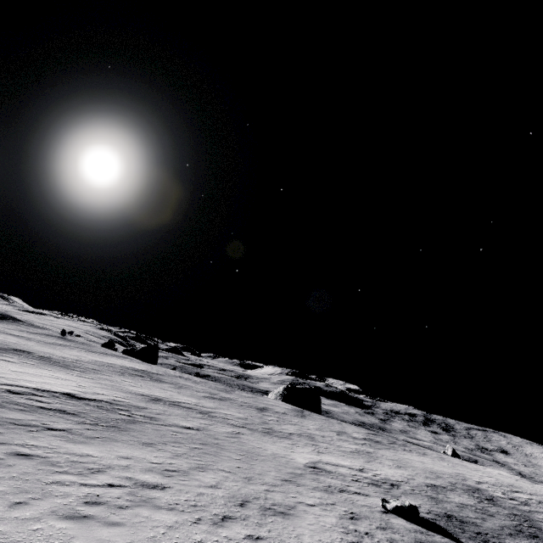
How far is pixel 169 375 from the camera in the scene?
53188mm

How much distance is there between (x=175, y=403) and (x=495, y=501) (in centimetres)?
2646

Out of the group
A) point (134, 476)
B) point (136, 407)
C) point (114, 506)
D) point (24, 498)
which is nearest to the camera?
point (24, 498)

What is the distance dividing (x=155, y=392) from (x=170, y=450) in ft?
66.0

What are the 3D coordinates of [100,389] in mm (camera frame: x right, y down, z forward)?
(-14404, 9901, 22875)

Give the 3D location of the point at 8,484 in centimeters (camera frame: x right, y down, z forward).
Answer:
(-609, 495, 629)

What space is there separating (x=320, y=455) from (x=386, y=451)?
49.4ft

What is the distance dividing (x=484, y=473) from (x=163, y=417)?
3689 centimetres

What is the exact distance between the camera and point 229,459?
522 inches

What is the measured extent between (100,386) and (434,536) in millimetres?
25536

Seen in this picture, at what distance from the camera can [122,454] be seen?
10.2m

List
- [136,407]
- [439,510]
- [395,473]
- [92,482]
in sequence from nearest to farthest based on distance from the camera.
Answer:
1. [92,482]
2. [439,510]
3. [136,407]
4. [395,473]

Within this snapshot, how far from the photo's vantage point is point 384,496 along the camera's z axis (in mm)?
14055

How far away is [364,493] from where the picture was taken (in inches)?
540

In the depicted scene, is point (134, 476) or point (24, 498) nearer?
point (24, 498)

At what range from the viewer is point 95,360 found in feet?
147

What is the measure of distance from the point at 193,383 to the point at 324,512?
4670 cm

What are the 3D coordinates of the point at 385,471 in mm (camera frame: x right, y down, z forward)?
(8689, 15213, 20672)

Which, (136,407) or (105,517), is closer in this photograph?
(105,517)

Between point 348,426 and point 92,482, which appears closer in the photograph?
point 92,482

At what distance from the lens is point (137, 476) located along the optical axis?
8.64 metres

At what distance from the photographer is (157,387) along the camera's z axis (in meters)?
34.3

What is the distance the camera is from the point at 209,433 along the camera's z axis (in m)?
17.5
